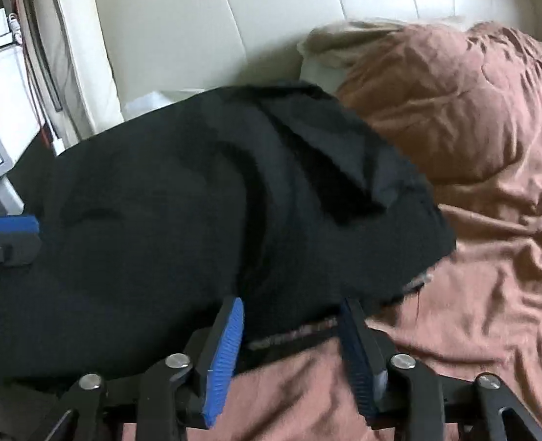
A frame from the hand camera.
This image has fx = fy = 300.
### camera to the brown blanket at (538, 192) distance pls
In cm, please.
29.5

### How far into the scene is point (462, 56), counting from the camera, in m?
0.329

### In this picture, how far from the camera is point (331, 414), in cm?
18.2

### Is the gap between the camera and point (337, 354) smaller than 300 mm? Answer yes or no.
yes

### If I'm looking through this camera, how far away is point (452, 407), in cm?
5.9

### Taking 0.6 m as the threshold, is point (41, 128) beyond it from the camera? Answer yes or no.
no

